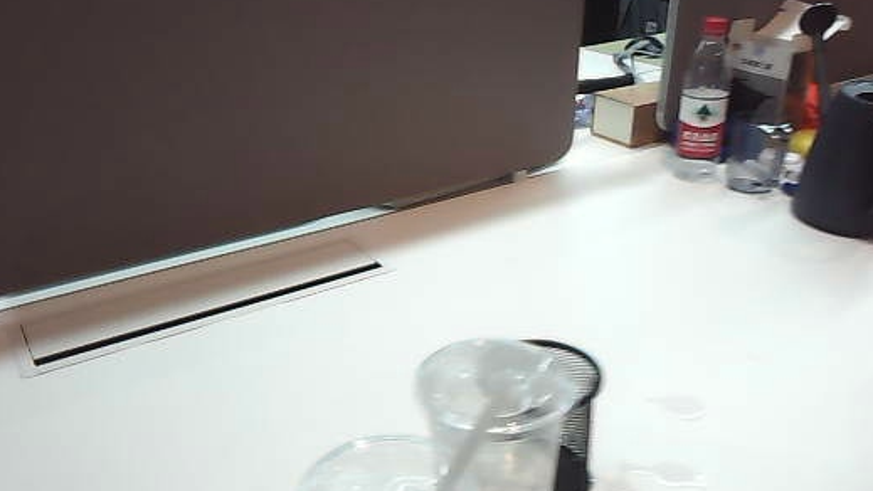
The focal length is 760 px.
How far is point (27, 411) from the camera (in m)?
0.668
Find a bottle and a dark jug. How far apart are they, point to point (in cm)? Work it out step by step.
Bottle: at (707, 86), depth ~ 113.6 cm
Dark jug: at (851, 187), depth ~ 96.7 cm
Difference in the image plane ~ 21.7 cm
Depth difference = 113.6 - 96.7 = 16.9 cm
Total distance = sqrt(difference in the image plane**2 + depth difference**2) = sqrt(21.7**2 + 16.9**2) = 27.5 cm
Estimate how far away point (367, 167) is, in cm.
101.2
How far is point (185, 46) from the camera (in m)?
0.812
